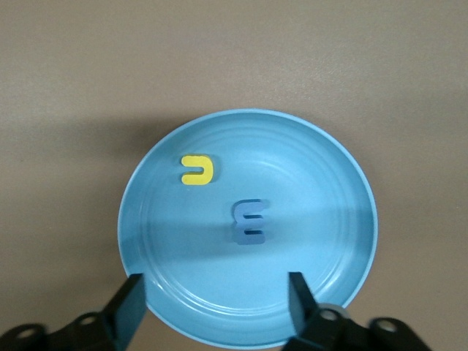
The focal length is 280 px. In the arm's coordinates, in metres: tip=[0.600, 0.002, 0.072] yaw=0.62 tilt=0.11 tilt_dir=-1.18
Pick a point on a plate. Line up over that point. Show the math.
Plate: at (329, 176)
Where the gripper would land: (223, 230)
Error right in the picture: about 0.082 m
Error up in the picture: about 0.046 m
Picture right, in the arm's axes = (cos(yaw), sin(yaw)) = (cos(0.62), sin(0.62)) = (0.814, 0.581)
Picture up, in the arm's axes = (-sin(yaw), cos(yaw)) = (-0.581, 0.814)
Move = error right * picture right + error up * picture up = 0.082 * (0.814, 0.581) + 0.046 * (-0.581, 0.814) = (0.040, 0.085) m
New position = tip + move = (0.600, 0.002) + (0.040, 0.085) = (0.640, 0.087) m
Distance to move = sqrt(0.040^2 + 0.085^2) = 0.094 m
Already lined up (within 0.02 m)? 0.094 >= 0.02, so no
